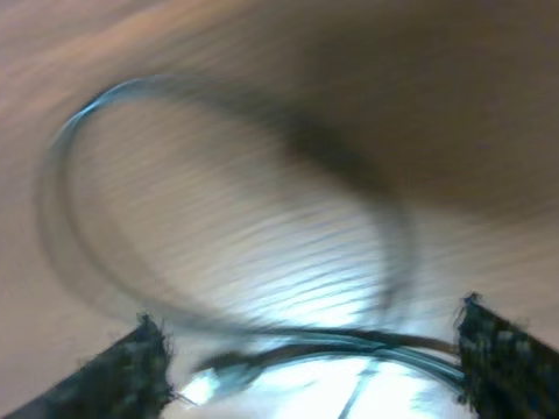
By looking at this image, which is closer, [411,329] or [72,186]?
[411,329]

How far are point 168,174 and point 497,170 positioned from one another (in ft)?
0.463

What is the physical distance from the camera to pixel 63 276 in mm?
197

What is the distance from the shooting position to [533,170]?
141 mm

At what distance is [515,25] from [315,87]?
80mm

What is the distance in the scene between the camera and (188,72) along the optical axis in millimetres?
169

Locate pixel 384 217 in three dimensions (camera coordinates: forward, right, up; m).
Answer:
(0.156, 0.044, -0.003)

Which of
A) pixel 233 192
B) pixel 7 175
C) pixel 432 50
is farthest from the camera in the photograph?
pixel 7 175

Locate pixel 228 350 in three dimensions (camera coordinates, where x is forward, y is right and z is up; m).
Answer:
(0.180, -0.024, -0.067)

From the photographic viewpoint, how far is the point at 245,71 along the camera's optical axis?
163 mm

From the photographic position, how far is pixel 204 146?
172 mm

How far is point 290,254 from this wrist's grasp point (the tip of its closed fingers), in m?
0.074

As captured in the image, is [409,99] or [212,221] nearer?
[409,99]

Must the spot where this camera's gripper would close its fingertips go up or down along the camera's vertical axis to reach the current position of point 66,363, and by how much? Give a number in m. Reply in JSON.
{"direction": "down", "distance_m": 0.046}

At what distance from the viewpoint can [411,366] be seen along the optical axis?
16.0 centimetres

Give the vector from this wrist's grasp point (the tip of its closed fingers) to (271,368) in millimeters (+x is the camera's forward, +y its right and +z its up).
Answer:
(81, -8, -39)

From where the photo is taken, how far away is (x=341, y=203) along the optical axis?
0.160 metres

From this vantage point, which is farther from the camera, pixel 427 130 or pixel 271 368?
pixel 271 368

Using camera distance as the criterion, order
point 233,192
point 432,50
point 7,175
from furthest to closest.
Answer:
point 7,175
point 233,192
point 432,50

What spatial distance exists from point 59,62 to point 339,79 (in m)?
0.133

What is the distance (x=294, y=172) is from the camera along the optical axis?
163mm

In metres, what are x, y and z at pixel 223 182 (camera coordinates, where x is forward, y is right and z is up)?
(0.171, -0.025, 0.012)

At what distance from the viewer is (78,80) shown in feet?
0.599

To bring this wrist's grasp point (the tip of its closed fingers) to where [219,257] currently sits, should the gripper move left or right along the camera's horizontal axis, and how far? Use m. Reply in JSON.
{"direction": "left", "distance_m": 0.032}

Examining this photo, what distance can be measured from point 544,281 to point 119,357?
0.503 feet

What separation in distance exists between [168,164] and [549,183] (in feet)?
0.526

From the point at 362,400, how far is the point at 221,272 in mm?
86
